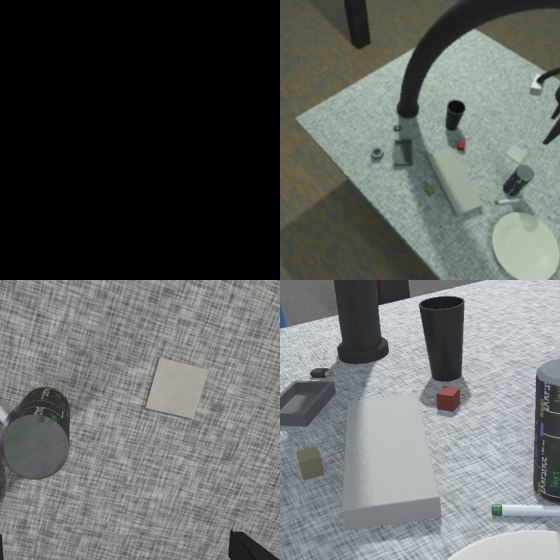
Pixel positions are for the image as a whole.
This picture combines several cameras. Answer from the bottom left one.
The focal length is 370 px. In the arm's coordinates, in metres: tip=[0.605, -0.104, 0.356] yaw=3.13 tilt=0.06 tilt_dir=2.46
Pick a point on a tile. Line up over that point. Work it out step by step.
Tile: at (176, 388)
Where the gripper would land: (87, 398)
Gap right in the image ~ 0.100 m
Gap up in the image ~ 0.011 m
Image right, in the arm's axes = (cos(yaw), sin(yaw)) = (cos(3.13), sin(3.13)) = (-1.000, 0.012)
Image up, in the arm's axes = (-sin(yaw), cos(yaw)) = (-0.012, -1.000)
Move = gap right * image right + gap up * image up = 0.100 * (-1.000, 0.012) + 0.011 * (-0.012, -1.000) = (-0.100, -0.010) m
New position = tip + move = (0.605, -0.104) + (-0.100, -0.010) = (0.505, -0.114) m
Distance to move = sqrt((-0.100)**2 + (-0.010)**2) = 0.100 m
Lined up to begin with (within 0.02 m)? 0.100 >= 0.02, so no
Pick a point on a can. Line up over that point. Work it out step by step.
Can: at (37, 435)
Where the gripper would land: (87, 398)
Gap right in the image ~ -0.042 m
Gap up in the image ~ 0.000 m
Image right, in the arm's axes = (cos(yaw), sin(yaw)) = (cos(3.13), sin(3.13)) = (-1.000, 0.012)
Image up, in the arm's axes = (-sin(yaw), cos(yaw)) = (-0.012, -1.000)
Move = gap right * image right + gap up * image up = -0.042 * (-1.000, 0.012) + 0.000 * (-0.012, -1.000) = (0.042, -0.001) m
New position = tip + move = (0.605, -0.104) + (0.042, -0.001) = (0.647, -0.105) m
Distance to move = sqrt(0.042**2 + (-0.001)**2) = 0.042 m
Lined up to begin with (within 0.02 m)? 0.042 >= 0.02, so no
